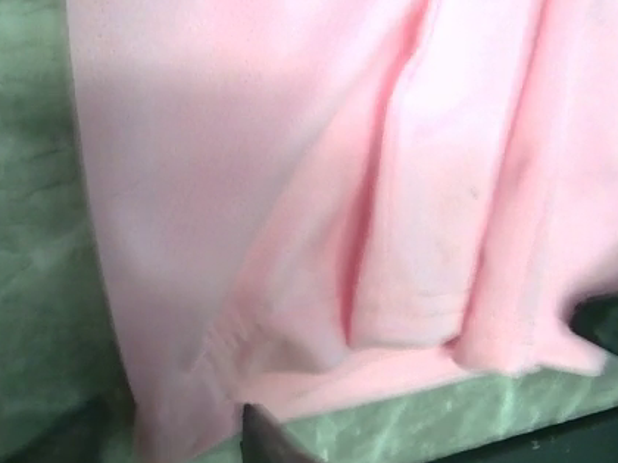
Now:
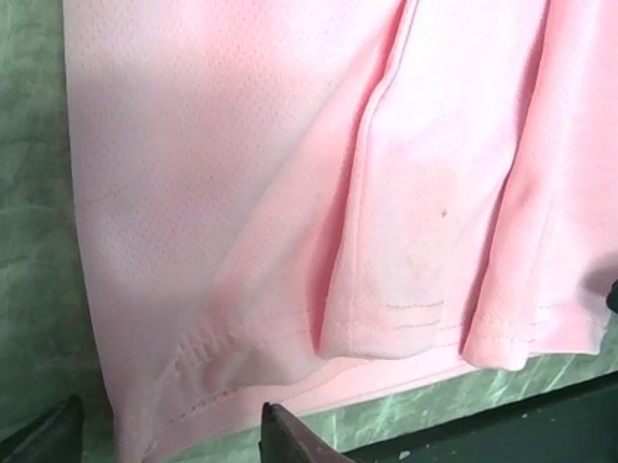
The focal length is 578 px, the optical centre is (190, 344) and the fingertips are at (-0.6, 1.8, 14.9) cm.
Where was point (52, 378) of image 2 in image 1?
[22, 419]
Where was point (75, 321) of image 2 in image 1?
[44, 364]
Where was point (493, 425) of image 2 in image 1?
[501, 455]
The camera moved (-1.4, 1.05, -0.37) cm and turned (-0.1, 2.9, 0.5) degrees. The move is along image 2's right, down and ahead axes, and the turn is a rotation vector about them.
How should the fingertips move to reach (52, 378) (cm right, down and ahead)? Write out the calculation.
In image 1: (22, 419)
Lens distortion: small
Corrected for the turn = (22, 419) rotated by (0.1, -2.9, -0.5) degrees = (-10, 421)
Parallax in x = -10 - 52 = -62 px
Pixels from centre = -10 - 190 = -200 px
Depth = (focal length * move right - pixels from centre * move ahead) / parallax = (578 * (-1.4) - (-200) * (-0.37)) / (-62) = (-809.2 - 74) / (-62) = -883.2 / (-62) = 14.2 cm
Right of the camera = (x - centre x) * depth / focal length = (52 - 190) * 14.2 / 578 = -3.4 cm
Down from the camera = (y - centre y) * depth / focal length = (378 - 344) * 14.2 / 578 = 0.8 cm
Offset = (right, down, depth) - fingertips = (-3.4, 0.8, 14.2) - (-0.6, 1.8, 14.9) = (-2.8, -1.0, -0.7) cm
Would closing now pinch that exact spot? maybe
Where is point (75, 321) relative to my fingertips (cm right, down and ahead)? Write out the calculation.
In image 1: (44, 364)
Lens distortion: small
Corrected for the turn = (44, 364) rotated by (0.1, -2.9, -0.5) degrees = (13, 365)
Parallax in x = 13 - 75 = -62 px
Pixels from centre = 13 - 190 = -177 px
Depth = (focal length * move right - pixels from centre * move ahead) / parallax = (578 * (-1.4) - (-177) * (-0.37)) / (-62) = (-809.2 - 65.49) / (-62) = -874.69 / (-62) = 14.1 cm
Right of the camera = (x - centre x) * depth / focal length = (75 - 190) * 14.1 / 578 = -2.8 cm
Down from the camera = (y - centre y) * depth / focal length = (321 - 344) * 14.1 / 578 = -0.6 cm
Offset = (right, down, depth) - fingertips = (-2.8, -0.6, 14.1) - (-0.6, 1.8, 14.9) = (-2.2, -2.4, -0.8) cm
Would closing now pinch that exact spot? no
